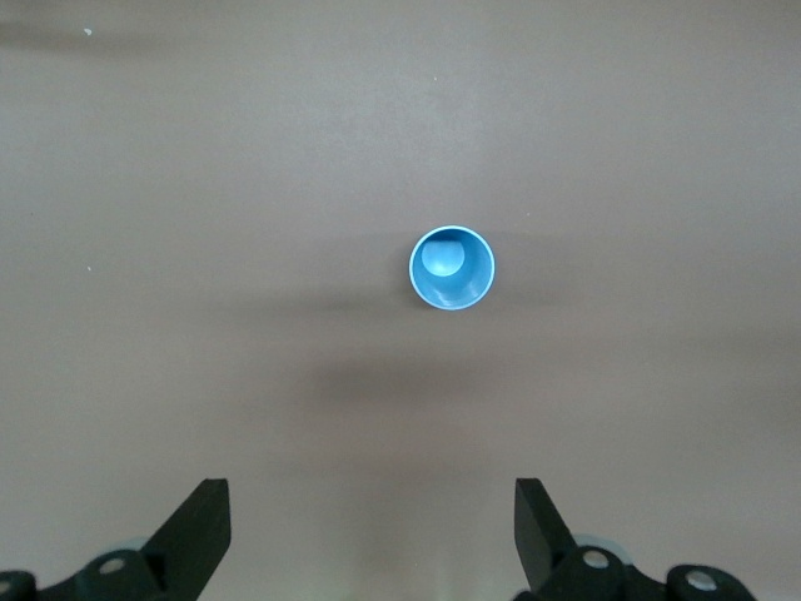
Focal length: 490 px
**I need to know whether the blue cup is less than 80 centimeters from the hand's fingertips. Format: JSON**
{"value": true}

